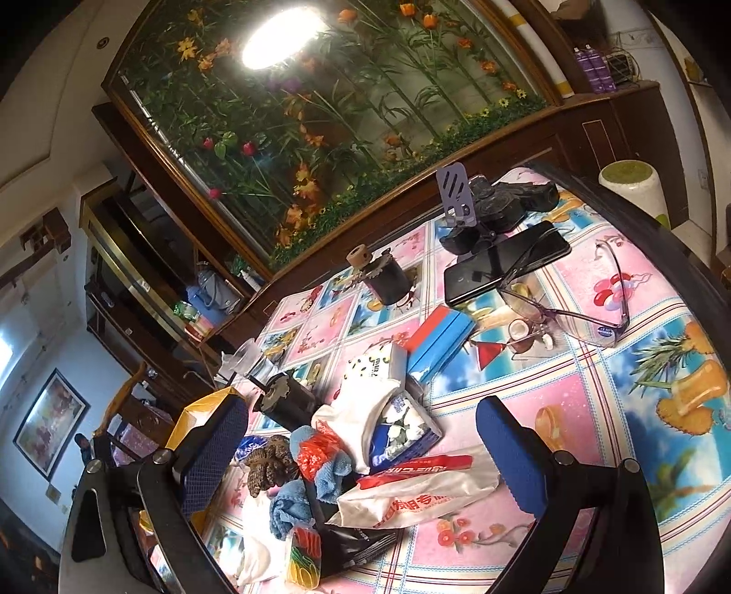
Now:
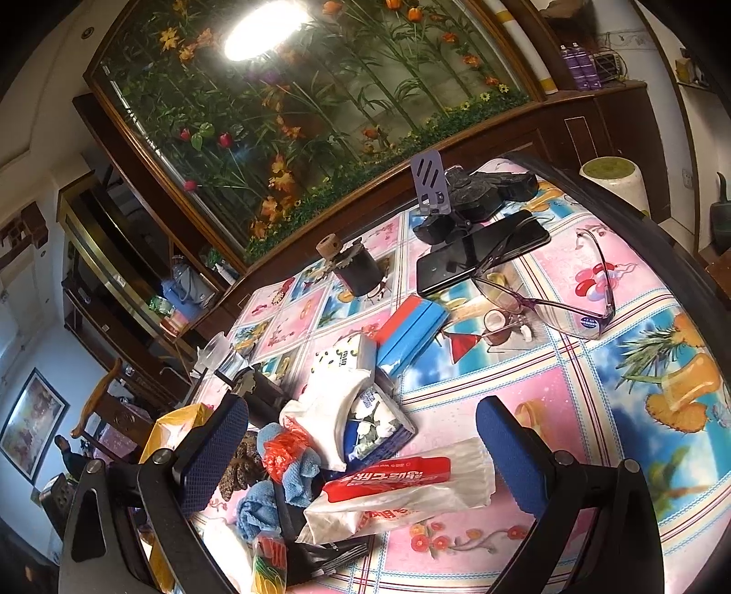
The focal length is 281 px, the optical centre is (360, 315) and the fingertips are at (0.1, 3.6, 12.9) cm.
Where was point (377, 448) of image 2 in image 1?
[406, 450]
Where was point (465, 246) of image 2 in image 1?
[490, 256]
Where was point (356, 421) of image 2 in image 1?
[387, 425]
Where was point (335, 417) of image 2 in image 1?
[364, 422]
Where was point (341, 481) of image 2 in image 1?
[371, 476]
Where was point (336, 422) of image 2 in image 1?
[364, 427]
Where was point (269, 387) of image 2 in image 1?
[301, 392]
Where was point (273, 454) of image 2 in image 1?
[309, 454]
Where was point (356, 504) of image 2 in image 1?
[383, 490]
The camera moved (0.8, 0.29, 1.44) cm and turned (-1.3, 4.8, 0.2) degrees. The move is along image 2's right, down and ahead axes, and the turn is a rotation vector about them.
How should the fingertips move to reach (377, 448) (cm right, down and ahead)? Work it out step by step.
Same point in image 1: (406, 450)
Lens distortion: small
Corrected for the turn = (406, 450) rotated by (1.3, -4.8, -0.2) degrees = (382, 441)
Shift in y = 441 - 448 = -7 px, too small to triangulate
Depth ~ 18.1 cm
Right of the camera ~ 1.2 cm
Down from the camera ~ 9.3 cm
From the fingertips = (right, down, depth) - fingertips = (1.2, 9.3, 18.1) - (0.1, 3.6, 12.9) = (1.1, 5.7, 5.2) cm
Between the fingers? no
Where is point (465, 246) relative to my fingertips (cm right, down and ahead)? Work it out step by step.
Same point in image 1: (490, 256)
Lens distortion: small
Corrected for the turn = (490, 256) rotated by (1.3, -4.8, -0.2) degrees = (463, 251)
Shift in y = 251 - 246 = 5 px, too small to triangulate
Depth ~ 31.5 cm
Right of the camera ~ 12.6 cm
Down from the camera ~ -8.4 cm
From the fingertips = (right, down, depth) - fingertips = (12.6, -8.4, 31.5) - (0.1, 3.6, 12.9) = (12.5, -12.0, 18.6) cm
Between the fingers? no
